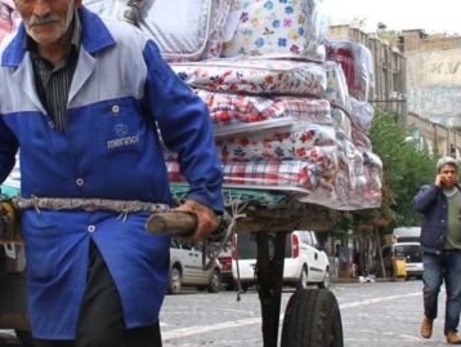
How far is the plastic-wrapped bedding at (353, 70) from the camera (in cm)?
641.4
